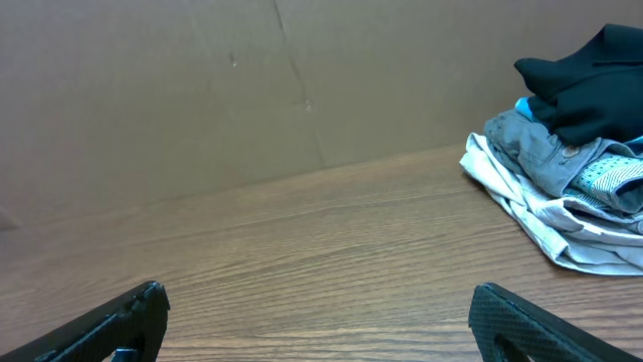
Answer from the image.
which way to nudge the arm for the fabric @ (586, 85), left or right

right

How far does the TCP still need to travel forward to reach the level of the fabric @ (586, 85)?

28.7 centimetres

